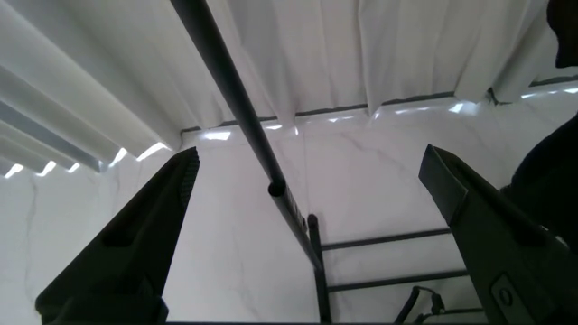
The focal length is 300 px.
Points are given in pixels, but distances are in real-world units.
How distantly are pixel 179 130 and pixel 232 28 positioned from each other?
639mm

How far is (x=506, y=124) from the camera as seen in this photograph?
117.9 cm

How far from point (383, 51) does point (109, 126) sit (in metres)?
1.156

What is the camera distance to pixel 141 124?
124.7 cm

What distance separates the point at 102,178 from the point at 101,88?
531mm

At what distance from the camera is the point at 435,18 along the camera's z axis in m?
1.001

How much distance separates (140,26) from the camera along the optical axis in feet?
3.102

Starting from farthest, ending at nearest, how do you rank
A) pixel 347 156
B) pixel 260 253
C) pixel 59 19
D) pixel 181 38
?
pixel 347 156 > pixel 260 253 > pixel 181 38 > pixel 59 19

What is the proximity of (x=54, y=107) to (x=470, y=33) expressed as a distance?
5.172 ft

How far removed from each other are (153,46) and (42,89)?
1.377 ft

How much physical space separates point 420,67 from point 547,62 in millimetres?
465

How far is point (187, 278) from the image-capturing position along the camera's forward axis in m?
1.117

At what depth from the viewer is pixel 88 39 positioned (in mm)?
915

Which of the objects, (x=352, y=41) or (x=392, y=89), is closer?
(x=352, y=41)

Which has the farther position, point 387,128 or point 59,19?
point 387,128

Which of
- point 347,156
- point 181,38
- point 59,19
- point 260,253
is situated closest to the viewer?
point 59,19

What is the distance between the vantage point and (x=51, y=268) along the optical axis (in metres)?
1.221

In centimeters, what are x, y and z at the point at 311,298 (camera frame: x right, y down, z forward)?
(8.2, 46.3, 101.1)

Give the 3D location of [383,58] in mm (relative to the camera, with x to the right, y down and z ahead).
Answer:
(362, -399, 1105)

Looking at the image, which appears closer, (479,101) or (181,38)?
(181,38)

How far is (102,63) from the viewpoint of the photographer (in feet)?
3.185

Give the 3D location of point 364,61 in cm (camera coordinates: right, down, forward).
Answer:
(28.6, -38.0, 109.0)

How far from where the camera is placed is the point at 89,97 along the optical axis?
109.4 cm
